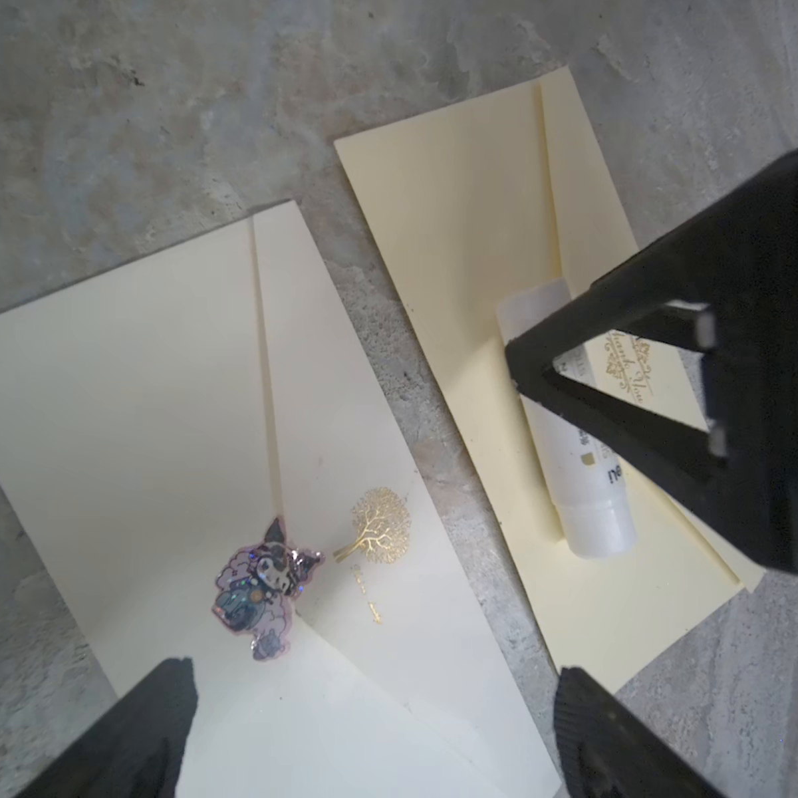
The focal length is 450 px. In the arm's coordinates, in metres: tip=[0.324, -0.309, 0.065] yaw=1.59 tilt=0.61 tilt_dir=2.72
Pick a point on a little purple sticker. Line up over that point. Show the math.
Little purple sticker: pixel (266, 574)
Where the gripper would land: (323, 602)
Gap right in the image ≈ -0.019 m
Gap up in the image ≈ 0.009 m
Image right, in the arm's axes = (cos(yaw), sin(yaw)) = (cos(1.59), sin(1.59)) = (-0.019, 1.000)
Image up, in the arm's axes = (-sin(yaw), cos(yaw)) = (-1.000, -0.019)
Move = gap right × image right + gap up × image up = -0.019 × (-0.019, 1.000) + 0.009 × (-1.000, -0.019) = (-0.009, -0.019) m
Target = tip + move = (0.324, -0.309) + (-0.009, -0.019) = (0.315, -0.328) m
Distance to move = √((-0.009)² + (-0.019)²) = 0.021 m
Lined up to begin with (within 0.02 m)? 0.021 ≥ 0.02, so no
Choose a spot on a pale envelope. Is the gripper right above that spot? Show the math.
Pale envelope: pixel (120, 403)
Where the gripper would land: (323, 602)
Gap right in the image ≈ -0.062 m
Gap up in the image ≈ 0.060 m
Image right, in the arm's axes = (cos(yaw), sin(yaw)) = (cos(1.59), sin(1.59)) = (-0.019, 1.000)
Image up, in the arm's axes = (-sin(yaw), cos(yaw)) = (-1.000, -0.019)
Move = gap right × image right + gap up × image up = -0.062 × (-0.019, 1.000) + 0.060 × (-1.000, -0.019) = (-0.059, -0.063) m
Target = tip + move = (0.324, -0.309) + (-0.059, -0.063) = (0.265, -0.372) m
Distance to move = √((-0.059)² + (-0.063)²) = 0.086 m
Lined up (within 0.02 m)? 0.086 ≥ 0.02, so no
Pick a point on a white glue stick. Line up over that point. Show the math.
White glue stick: pixel (577, 461)
Where the gripper would land: (323, 602)
Gap right in the image ≈ 0.083 m
Gap up in the image ≈ 0.042 m
Image right, in the arm's axes = (cos(yaw), sin(yaw)) = (cos(1.59), sin(1.59)) = (-0.019, 1.000)
Image up, in the arm's axes = (-sin(yaw), cos(yaw)) = (-1.000, -0.019)
Move = gap right × image right + gap up × image up = 0.083 × (-0.019, 1.000) + 0.042 × (-1.000, -0.019) = (-0.044, 0.082) m
Target = tip + move = (0.324, -0.309) + (-0.044, 0.082) = (0.280, -0.227) m
Distance to move = √((-0.044)² + 0.082²) = 0.093 m
Lined up to begin with (within 0.02 m)? 0.093 ≥ 0.02, so no
